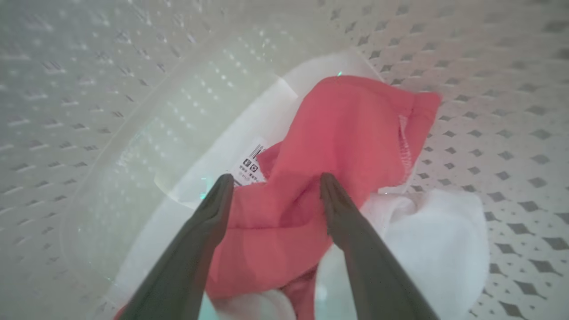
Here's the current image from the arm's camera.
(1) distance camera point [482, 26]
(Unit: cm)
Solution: 7.8 cm
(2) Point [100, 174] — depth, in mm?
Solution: 127 mm
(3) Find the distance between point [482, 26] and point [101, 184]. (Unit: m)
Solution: 0.207 m
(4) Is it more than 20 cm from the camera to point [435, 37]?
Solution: No
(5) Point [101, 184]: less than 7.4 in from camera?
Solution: Yes
